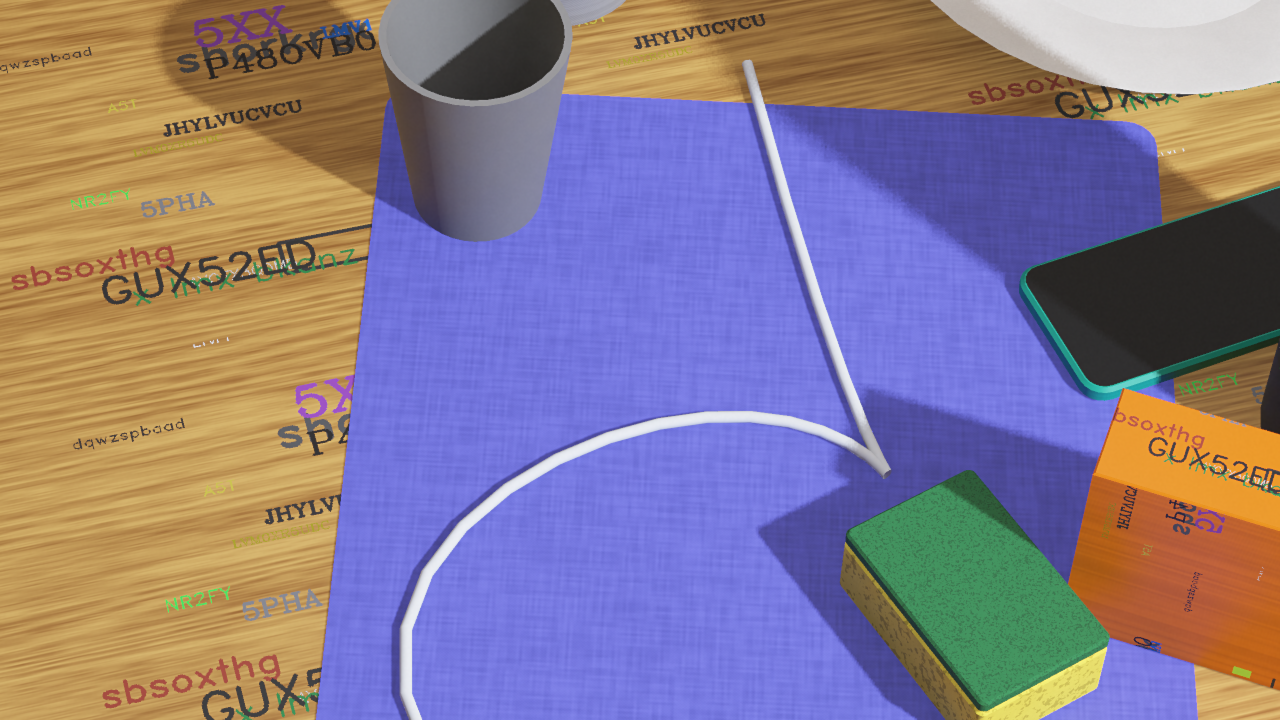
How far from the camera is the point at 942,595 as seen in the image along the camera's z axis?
1244 millimetres

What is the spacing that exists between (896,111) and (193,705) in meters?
0.400

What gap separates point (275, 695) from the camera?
4.105 feet

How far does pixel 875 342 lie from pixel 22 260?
0.341 metres

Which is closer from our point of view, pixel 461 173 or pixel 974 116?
pixel 461 173

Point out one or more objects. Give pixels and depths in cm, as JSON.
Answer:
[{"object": "sponge", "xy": [972, 605], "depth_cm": 124.2}]

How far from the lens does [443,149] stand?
133.3 centimetres

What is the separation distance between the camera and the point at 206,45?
4.749 feet

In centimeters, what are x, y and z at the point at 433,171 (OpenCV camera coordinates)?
(-8.1, -7.4, 135.0)

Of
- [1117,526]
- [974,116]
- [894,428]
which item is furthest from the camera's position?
[974,116]

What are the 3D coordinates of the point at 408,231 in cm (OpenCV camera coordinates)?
(-9.3, -5.2, 138.7)

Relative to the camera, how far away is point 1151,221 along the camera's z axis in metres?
1.402

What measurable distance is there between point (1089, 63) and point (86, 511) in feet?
1.496

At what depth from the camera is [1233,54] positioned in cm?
144.5

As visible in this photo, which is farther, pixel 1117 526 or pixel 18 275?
pixel 18 275

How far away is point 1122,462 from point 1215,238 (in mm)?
207

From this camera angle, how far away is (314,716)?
1246 mm

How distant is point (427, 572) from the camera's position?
128.0 cm
